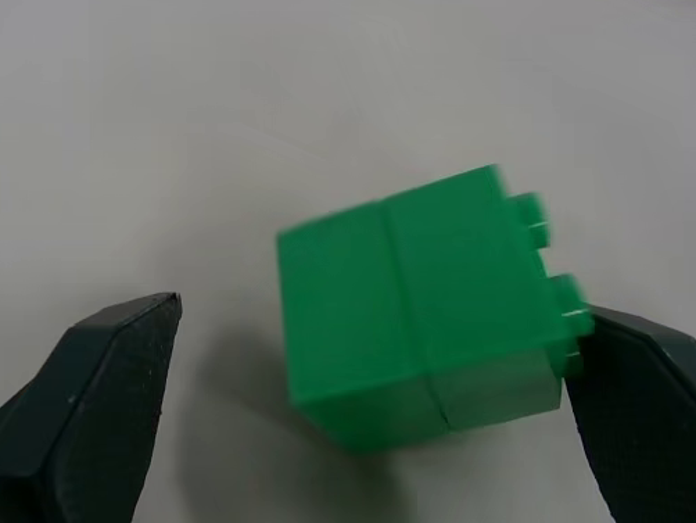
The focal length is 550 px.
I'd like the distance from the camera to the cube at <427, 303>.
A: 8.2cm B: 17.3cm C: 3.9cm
A
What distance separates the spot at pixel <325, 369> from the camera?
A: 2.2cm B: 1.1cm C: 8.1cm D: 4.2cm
C
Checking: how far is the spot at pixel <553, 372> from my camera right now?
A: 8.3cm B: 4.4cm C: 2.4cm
A
